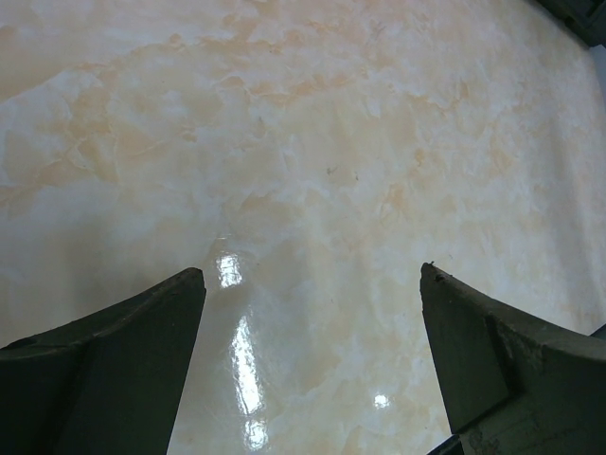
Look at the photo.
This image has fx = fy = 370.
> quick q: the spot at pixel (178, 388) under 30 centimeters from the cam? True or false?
True.
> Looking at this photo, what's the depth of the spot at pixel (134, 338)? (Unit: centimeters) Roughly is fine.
Close to 9 centimeters.
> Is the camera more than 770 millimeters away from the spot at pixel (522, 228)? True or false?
False.
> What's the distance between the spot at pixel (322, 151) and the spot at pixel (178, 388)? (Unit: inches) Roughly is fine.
Approximately 6 inches.
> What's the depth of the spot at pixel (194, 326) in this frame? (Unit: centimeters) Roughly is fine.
Looks like 13 centimeters.
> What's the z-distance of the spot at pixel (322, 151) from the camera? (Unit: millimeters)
It's 238 millimeters away.
